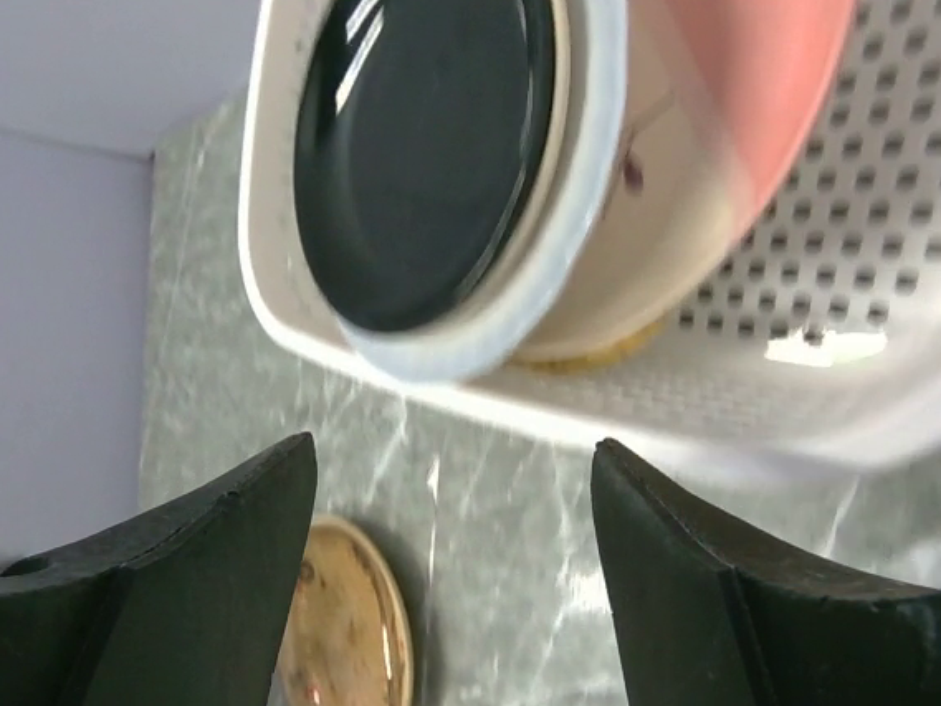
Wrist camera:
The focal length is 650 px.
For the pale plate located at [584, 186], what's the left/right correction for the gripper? right by 3.5 centimetres
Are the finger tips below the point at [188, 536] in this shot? no
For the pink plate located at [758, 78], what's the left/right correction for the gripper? right by 8.2 centimetres
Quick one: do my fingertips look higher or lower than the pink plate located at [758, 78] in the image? lower
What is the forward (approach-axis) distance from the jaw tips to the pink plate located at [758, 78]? approx. 9.2 centimetres
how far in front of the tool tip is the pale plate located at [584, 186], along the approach approx. 6.9 centimetres
